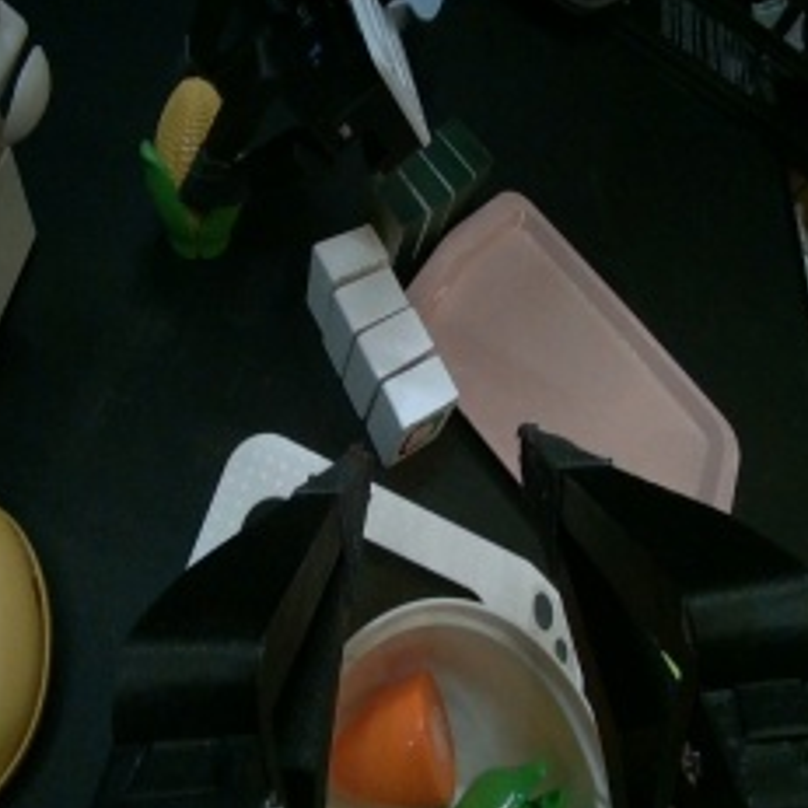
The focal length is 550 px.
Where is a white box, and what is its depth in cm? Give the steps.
Position in the image: (414, 407)
Edges: (367, 432), (455, 388)
Size in pixels = √((455 - 367)² + (432 - 388)²) = 98 px
Actual size ≈ 4.7 cm
Distance = focal length · actual size / size in pixels = 550 · 4.7 / 98 = 26.4 cm
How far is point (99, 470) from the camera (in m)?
0.23
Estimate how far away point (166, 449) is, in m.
0.24
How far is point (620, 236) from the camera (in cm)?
40.3
